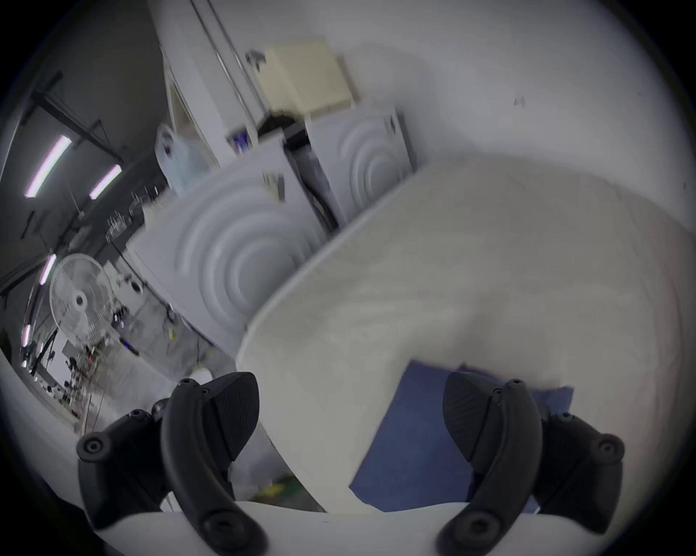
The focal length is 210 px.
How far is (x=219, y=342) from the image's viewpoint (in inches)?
22.40

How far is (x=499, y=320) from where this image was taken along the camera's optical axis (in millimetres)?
249

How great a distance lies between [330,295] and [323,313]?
43 millimetres

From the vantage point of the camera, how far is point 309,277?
0.498 m

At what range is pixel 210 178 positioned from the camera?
42.9 centimetres

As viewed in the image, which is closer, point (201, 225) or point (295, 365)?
point (295, 365)

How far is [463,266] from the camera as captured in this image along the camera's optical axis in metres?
0.343

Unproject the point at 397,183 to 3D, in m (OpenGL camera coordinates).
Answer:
(0.246, 0.474, -0.940)

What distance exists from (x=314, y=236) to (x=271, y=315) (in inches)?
14.30

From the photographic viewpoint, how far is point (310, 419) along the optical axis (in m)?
0.264

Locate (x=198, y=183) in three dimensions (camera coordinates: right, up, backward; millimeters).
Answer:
(-394, 252, -412)

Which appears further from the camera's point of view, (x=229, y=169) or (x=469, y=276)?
(x=229, y=169)

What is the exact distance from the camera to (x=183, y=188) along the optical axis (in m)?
0.465

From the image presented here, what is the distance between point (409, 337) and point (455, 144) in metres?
1.058

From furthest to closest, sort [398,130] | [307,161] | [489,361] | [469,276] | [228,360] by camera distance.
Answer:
[228,360]
[398,130]
[307,161]
[469,276]
[489,361]

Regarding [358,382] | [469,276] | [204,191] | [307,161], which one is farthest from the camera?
[307,161]

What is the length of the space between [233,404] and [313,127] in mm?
749

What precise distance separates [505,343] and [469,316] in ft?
0.235

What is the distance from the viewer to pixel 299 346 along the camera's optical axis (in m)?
0.368

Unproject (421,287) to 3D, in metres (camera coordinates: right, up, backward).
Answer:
(0.129, -0.016, -0.352)

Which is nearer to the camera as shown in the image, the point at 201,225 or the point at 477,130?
the point at 201,225

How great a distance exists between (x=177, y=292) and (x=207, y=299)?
0.311 feet

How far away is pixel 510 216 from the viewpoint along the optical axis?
37.4 cm
